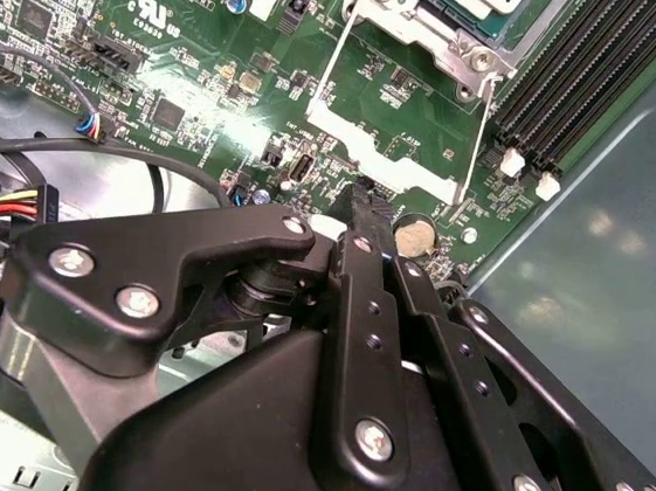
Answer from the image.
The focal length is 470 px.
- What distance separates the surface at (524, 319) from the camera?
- 0.195 metres
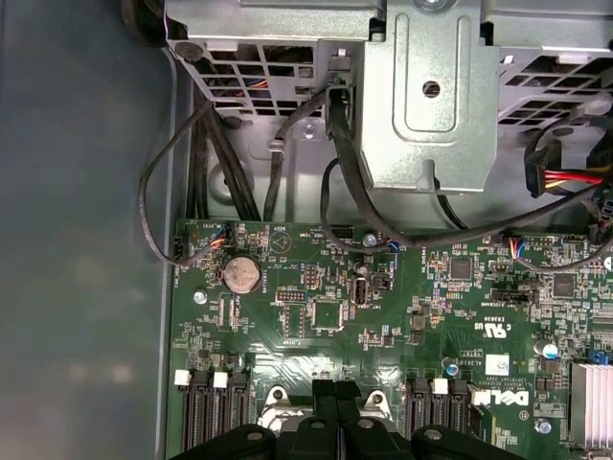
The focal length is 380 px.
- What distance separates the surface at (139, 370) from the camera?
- 0.184 metres
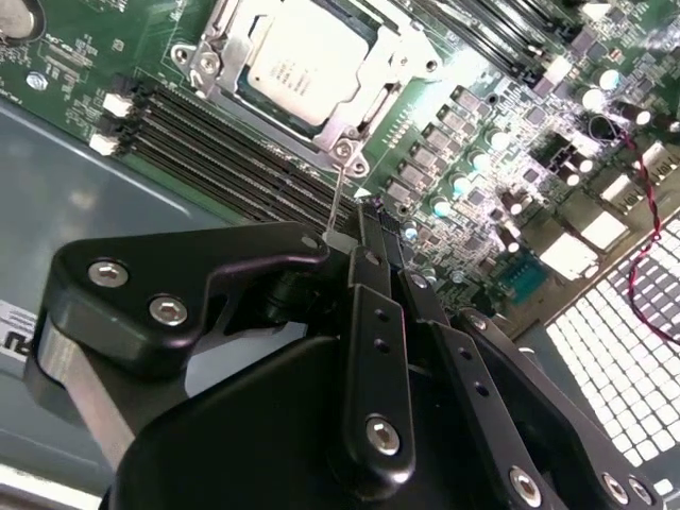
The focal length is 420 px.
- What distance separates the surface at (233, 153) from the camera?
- 0.203 metres
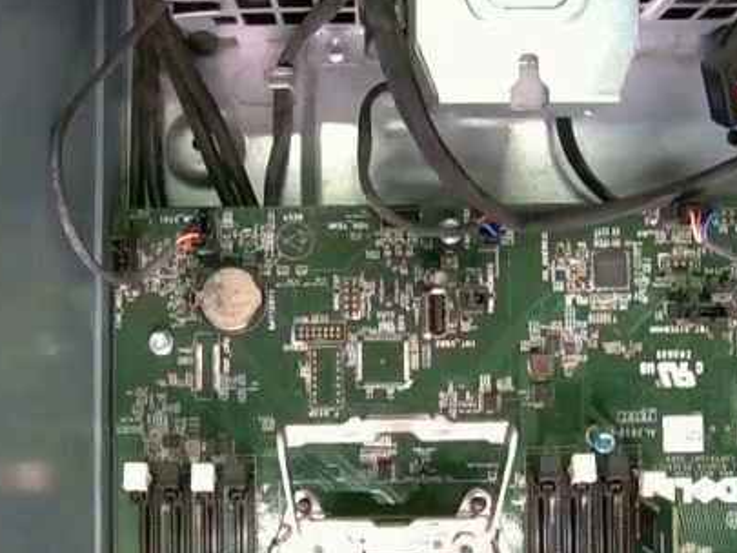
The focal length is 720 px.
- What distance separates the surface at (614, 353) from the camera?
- 0.234 metres
